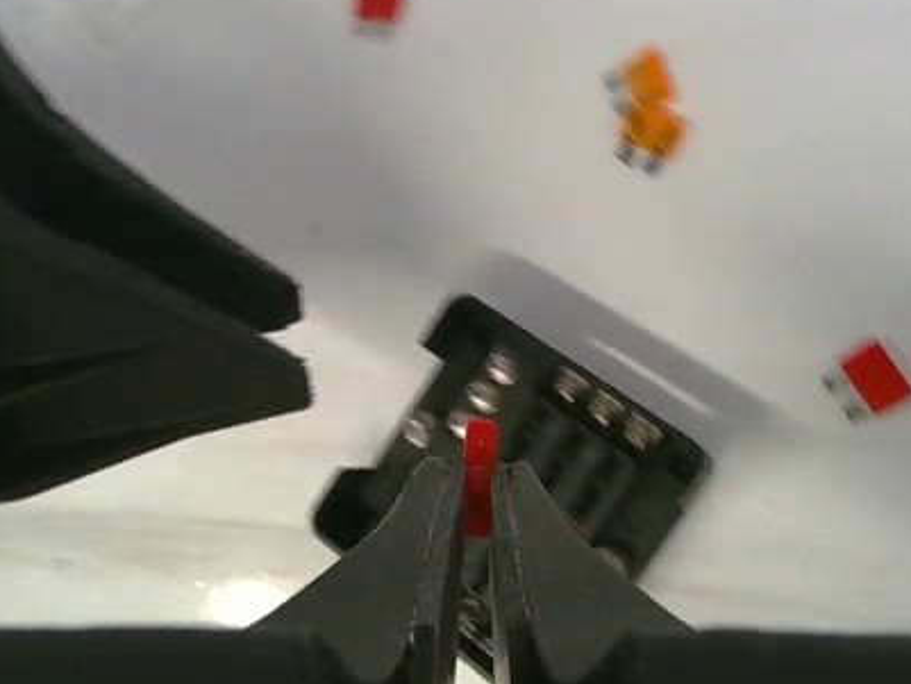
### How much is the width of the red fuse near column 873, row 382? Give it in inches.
0.7 inches.

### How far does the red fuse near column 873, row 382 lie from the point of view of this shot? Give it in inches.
9.8 inches.

